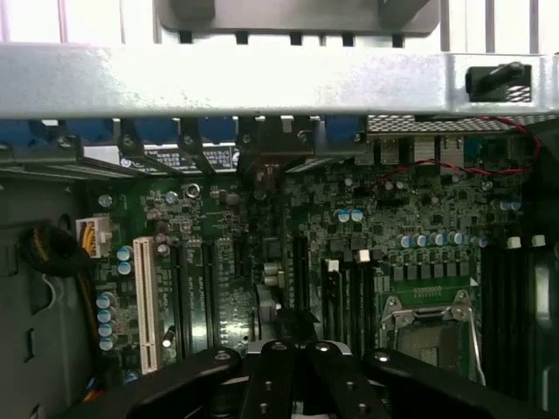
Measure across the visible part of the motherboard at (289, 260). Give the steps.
Physical size: about 27.4 cm
Endpoints: (97, 260), (480, 260)
Size in the image = 480 - 97 = 383 px
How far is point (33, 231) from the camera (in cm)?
16.3
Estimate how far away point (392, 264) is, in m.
0.249
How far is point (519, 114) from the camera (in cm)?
9.5
